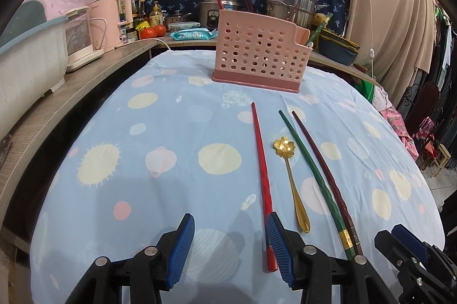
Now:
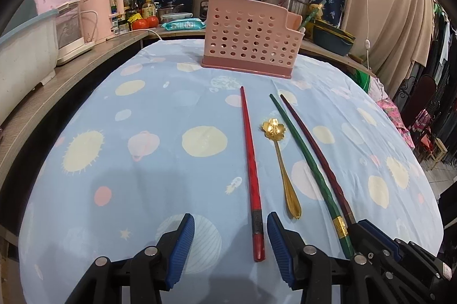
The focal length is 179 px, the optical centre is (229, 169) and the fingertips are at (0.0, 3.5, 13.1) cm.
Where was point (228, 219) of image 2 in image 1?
[244, 234]
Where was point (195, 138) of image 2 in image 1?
[211, 156]
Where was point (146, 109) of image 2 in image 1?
[160, 124]
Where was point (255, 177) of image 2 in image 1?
[268, 194]
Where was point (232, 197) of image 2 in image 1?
[247, 213]
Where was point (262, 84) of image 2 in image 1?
[272, 100]
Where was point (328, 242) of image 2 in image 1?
[333, 251]
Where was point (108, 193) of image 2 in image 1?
[128, 208]
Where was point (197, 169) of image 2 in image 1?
[214, 187]
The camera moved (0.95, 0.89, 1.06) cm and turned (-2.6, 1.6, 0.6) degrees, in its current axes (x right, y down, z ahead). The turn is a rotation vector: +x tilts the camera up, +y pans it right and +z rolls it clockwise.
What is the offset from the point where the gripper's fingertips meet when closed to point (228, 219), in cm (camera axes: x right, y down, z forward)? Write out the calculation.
Match in image 1: (244, 234)
Lens distortion: too large to triangulate
Estimated depth ≈ 13.4 cm
Right of the camera ≈ -0.1 cm
Down from the camera ≈ 3.9 cm
Offset = (right, down, depth) - fingertips = (-0.1, 3.9, 13.4) - (0.0, 3.5, 13.1) = (-0.1, 0.4, 0.3) cm
Between the fingers? yes
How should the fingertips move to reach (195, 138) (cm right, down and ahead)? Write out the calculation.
Match in image 1: (211, 156)
Lens distortion: small
Without the rotation = (211, 156) rotated by (2.6, -1.6, -0.6) degrees = (206, 148)
Disparity in x = 206 - 195 = 11 px
Pixels from centre = 206 - 229 = -23 px
Depth = (focal length * move right - pixels from centre * move ahead) / disparity = (179 * 0.95 - (-23) * 1.06) / 11 = (170.05 - (-24.38)) / 11 = 194.43 / 11 = 17.7 cm
Right of the camera = (x - centre x) * depth / focal length = (195 - 229) * 17.7 / 179 = -3.4 cm
Down from the camera = (y - centre y) * depth / focal length = (138 - 169) * 17.7 / 179 = -3.1 cm
Offset = (right, down, depth) - fingertips = (-3.4, -3.1, 17.7) - (0.0, 3.5, 13.1) = (-3.4, -6.6, 4.6) cm
Between the fingers? no
